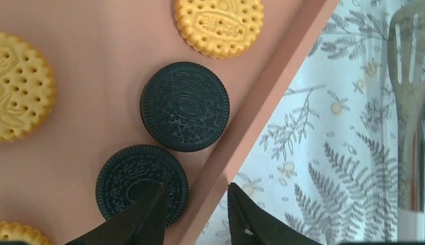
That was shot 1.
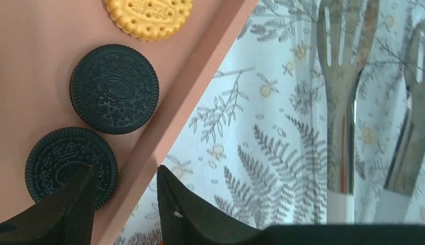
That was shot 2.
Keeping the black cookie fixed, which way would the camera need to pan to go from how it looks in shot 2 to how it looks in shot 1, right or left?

left

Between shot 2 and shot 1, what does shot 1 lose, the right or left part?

right

